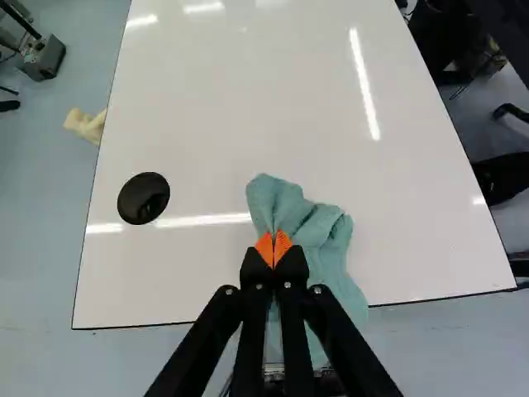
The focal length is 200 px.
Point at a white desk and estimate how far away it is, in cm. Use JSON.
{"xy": [215, 107], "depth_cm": 34.0}
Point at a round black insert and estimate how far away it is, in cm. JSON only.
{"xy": [144, 198], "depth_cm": 29.3}
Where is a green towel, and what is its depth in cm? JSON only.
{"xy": [326, 240], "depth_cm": 23.3}
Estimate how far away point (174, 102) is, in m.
0.35
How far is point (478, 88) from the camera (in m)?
1.18
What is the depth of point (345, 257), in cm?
24.9
